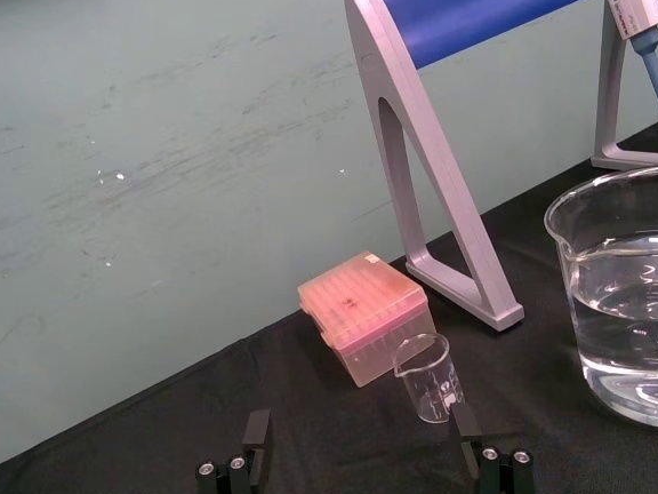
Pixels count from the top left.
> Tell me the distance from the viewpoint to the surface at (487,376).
It's about 28.6 cm away.
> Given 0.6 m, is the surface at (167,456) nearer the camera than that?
Yes
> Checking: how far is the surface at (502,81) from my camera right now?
Around 71.1 cm.
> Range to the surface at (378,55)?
Somewhere near 28.9 cm.
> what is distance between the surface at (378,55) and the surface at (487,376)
They're about 21.7 cm apart.
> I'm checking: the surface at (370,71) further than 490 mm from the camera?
No
